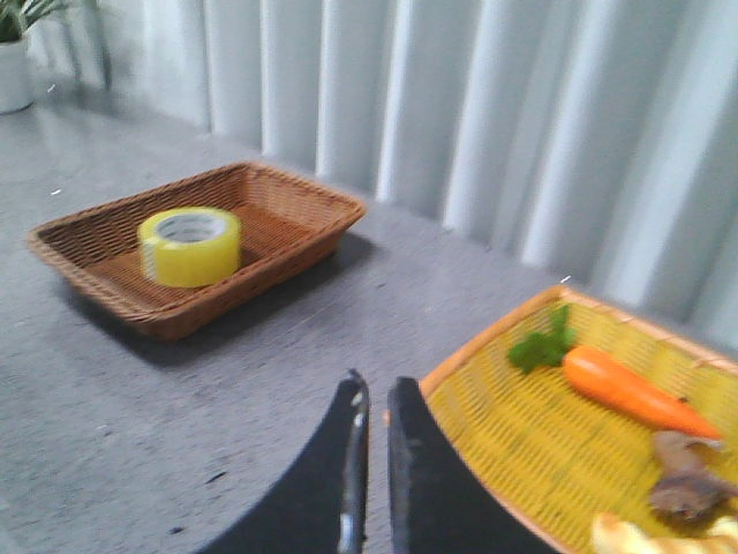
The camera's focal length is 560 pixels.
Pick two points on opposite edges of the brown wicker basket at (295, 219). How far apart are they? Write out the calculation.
Physical size ≈ 34.2 cm
Edge pixels: (79, 290), (361, 202)
Apparent size = √((361 − 79)² + (290 − 202)²) = 295 px
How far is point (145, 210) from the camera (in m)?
0.718
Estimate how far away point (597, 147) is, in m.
0.685
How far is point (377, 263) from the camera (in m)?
0.739
